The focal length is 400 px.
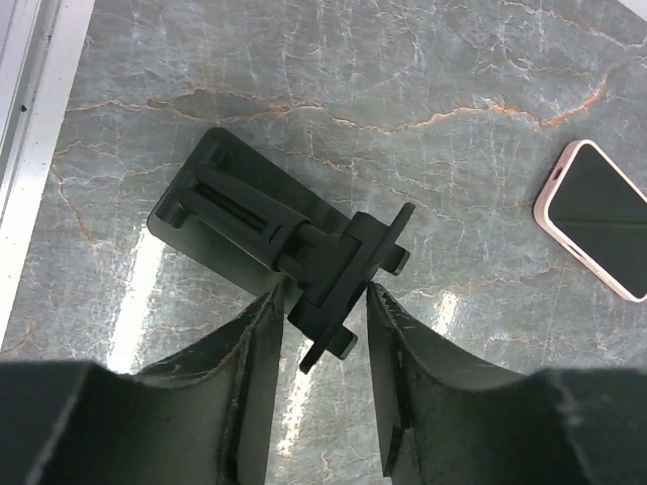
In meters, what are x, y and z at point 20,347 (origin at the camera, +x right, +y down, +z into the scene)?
(-0.161, 0.054, 0.204)

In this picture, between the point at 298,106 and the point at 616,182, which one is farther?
the point at 616,182

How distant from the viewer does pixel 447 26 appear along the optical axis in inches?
10.25

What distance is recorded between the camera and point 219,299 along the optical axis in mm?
234

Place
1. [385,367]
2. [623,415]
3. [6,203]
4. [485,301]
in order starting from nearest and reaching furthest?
[623,415]
[385,367]
[6,203]
[485,301]

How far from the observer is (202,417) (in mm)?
55

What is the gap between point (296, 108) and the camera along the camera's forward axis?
235mm

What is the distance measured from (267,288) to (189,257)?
0.047 metres

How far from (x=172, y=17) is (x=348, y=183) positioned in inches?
5.22

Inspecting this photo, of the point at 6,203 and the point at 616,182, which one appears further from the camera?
the point at 616,182

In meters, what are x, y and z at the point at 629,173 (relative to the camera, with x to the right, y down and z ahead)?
(0.256, -0.060, 0.334)

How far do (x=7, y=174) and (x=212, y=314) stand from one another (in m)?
0.125

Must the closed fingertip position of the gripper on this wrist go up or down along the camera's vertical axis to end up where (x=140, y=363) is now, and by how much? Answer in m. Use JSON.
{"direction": "down", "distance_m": 0.050}

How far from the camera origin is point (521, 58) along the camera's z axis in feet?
0.928

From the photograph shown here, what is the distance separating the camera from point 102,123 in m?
0.203

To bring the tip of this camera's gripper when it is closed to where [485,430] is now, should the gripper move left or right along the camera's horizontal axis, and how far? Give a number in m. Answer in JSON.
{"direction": "right", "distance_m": 0.020}

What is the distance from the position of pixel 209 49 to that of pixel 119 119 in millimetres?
62

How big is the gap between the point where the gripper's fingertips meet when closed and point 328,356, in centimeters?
12.6

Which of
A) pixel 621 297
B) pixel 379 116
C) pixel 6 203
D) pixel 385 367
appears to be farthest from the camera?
pixel 621 297

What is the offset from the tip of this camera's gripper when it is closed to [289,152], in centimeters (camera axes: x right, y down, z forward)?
(-2.2, -7.3, 8.8)

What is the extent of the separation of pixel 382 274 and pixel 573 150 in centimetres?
17.6

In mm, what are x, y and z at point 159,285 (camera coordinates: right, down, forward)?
(-96, 23, 222)

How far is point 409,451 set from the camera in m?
0.072

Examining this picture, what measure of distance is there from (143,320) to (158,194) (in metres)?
0.072

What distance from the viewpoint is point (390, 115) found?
0.255 meters

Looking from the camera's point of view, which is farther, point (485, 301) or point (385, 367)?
point (485, 301)

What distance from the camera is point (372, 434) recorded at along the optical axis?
0.926 feet
